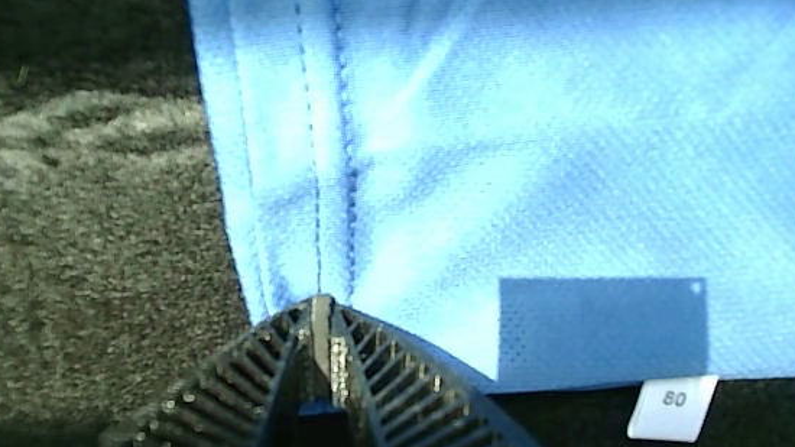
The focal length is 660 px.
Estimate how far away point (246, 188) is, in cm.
12.7
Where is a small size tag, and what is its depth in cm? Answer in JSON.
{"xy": [672, 410], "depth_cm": 14.2}
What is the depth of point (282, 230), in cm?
12.8
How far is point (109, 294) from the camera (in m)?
0.14
